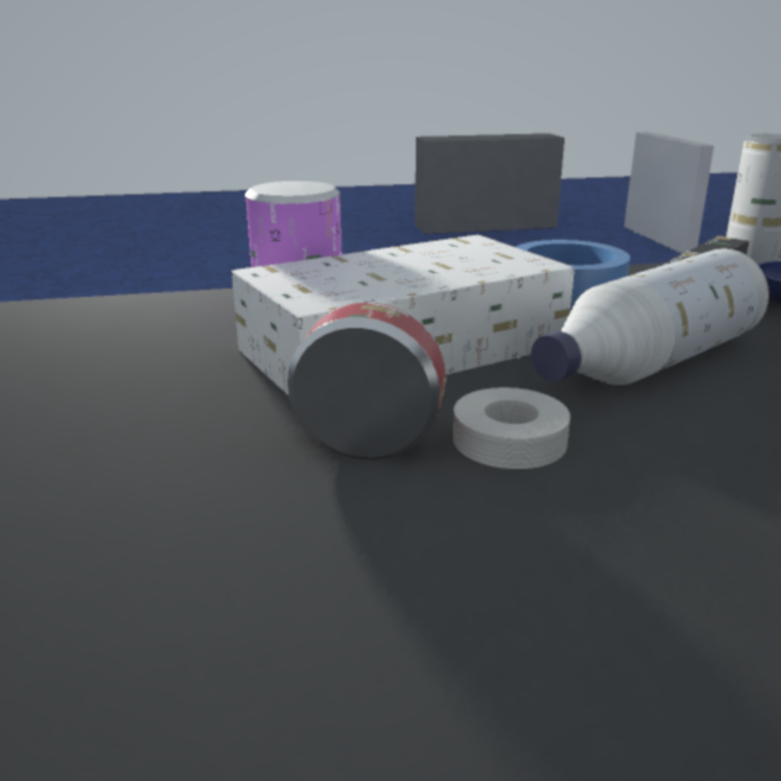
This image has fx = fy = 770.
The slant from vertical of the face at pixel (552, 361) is 0°.
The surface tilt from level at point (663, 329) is 71°.
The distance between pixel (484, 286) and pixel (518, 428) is 5.5 in.
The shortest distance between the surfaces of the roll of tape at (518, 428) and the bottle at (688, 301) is 0.7 in.
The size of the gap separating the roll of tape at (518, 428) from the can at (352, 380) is 0.5 in.
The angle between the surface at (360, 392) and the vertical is 0°.
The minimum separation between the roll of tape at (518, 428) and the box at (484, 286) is 2.6 in.
